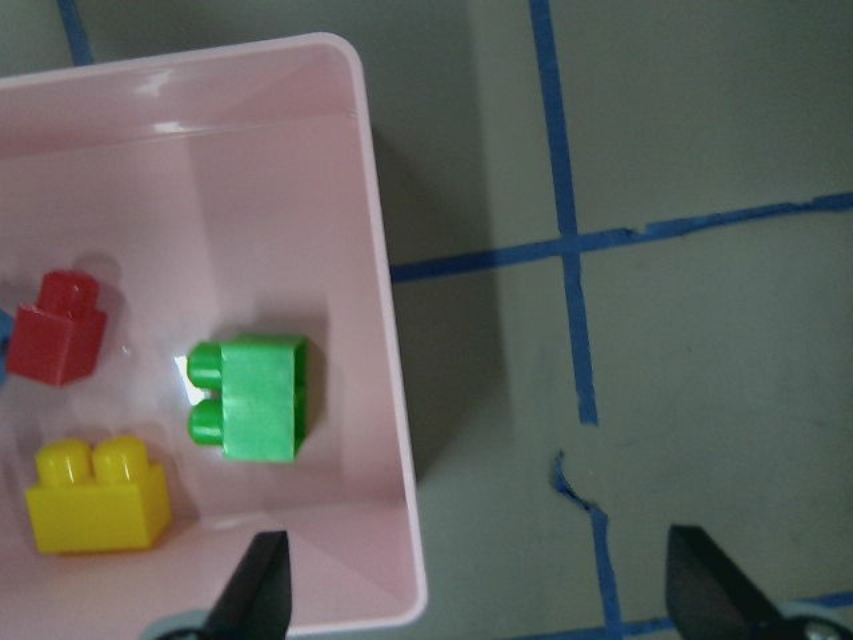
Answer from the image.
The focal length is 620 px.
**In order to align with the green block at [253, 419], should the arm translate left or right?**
left

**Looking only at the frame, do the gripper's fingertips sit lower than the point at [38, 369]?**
yes

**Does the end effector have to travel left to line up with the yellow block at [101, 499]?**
yes

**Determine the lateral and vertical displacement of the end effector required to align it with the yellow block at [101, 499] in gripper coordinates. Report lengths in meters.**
left 0.190 meters / down 0.059 meters

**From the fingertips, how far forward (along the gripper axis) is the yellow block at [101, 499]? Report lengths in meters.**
0.169 meters

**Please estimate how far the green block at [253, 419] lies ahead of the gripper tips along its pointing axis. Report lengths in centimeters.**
16.2 centimeters

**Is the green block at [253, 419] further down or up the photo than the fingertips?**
up

